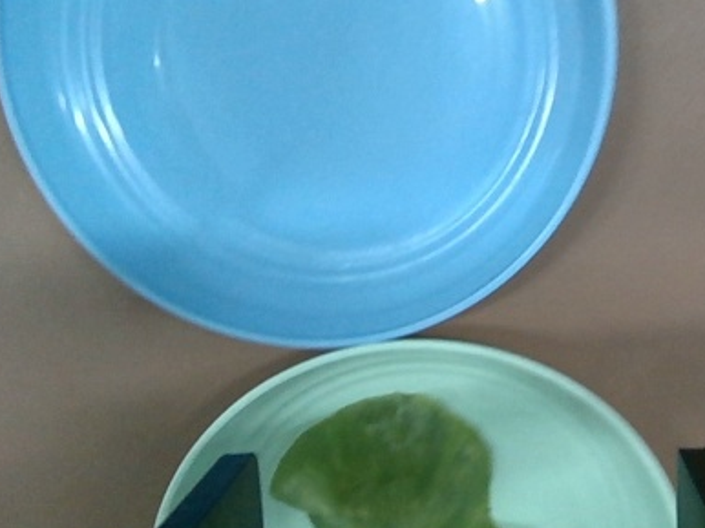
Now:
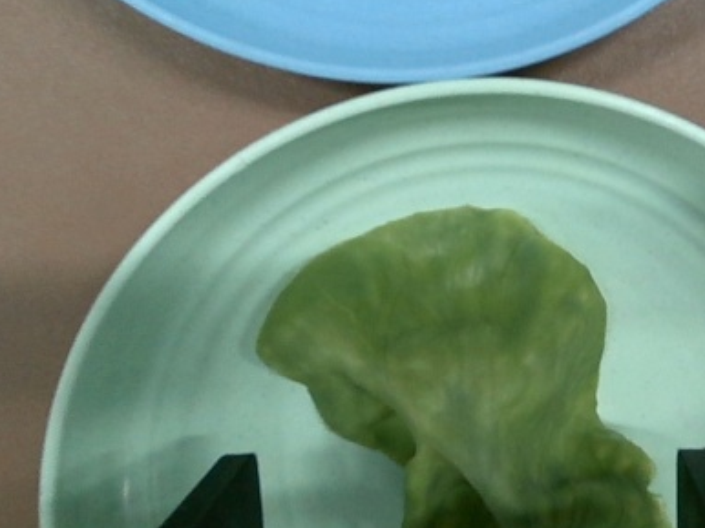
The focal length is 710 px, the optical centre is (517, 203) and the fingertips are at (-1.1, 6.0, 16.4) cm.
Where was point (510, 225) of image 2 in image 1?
[424, 405]
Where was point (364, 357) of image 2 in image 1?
[331, 506]
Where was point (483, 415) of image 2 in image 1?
out of view
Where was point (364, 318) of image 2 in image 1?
[331, 479]
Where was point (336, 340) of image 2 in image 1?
[315, 495]
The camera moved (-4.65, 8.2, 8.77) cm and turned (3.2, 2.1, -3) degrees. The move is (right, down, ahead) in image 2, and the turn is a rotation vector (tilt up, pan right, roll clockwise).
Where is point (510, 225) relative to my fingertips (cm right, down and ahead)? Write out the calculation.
Same point in image 1: (424, 405)
Lens distortion: small
With the camera's turn undone = (424, 405) rotated by (-3.2, -2.1, 3) degrees = (384, 444)
Parallax in y = 444 - 225 = 219 px
Pixels from centre = 444 - 203 = 241 px
Depth = (focal length * move down - pixels from centre * move ahead) / parallax = (710 * 8.2 - 241 * 8.77) / 219 = (5822 - 2113.57) / 219 = 3708.43 / 219 = 16.9 cm
Right of the camera = (x - centre x) * depth / focal length = (510 - 517) * 16.9 / 710 = -0.2 cm
Down from the camera = (y - centre y) * depth / focal length = (225 - 203) * 16.9 / 710 = 0.5 cm
Offset = (right, down, depth) - fingertips = (-0.2, 0.5, 16.9) - (-1.1, 6.0, 16.4) = (0.9, -5.5, 0.5) cm
Is that point where the fingertips would close? no
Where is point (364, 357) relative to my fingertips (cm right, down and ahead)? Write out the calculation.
Same point in image 1: (331, 506)
Lens distortion: small
With the camera's turn undone = (331, 506) rotated by (-3.2, -2.1, 3) degrees = (280, 546)
Parallax in y = 546 - 357 = 189 px
Pixels from centre = 546 - 203 = 343 px
Depth = (focal length * move down - pixels from centre * move ahead) / parallax = (710 * 8.2 - 343 * 8.77) / 189 = (5822 - 3008.11) / 189 = 2813.89 / 189 = 14.9 cm
Right of the camera = (x - centre x) * depth / focal length = (364 - 517) * 14.9 / 710 = -3.2 cm
Down from the camera = (y - centre y) * depth / focal length = (357 - 203) * 14.9 / 710 = 3.2 cm
Offset = (right, down, depth) - fingertips = (-3.2, 3.2, 14.9) - (-1.1, 6.0, 16.4) = (-2.1, -2.8, -1.5) cm
Is that point where the fingertips would close? no
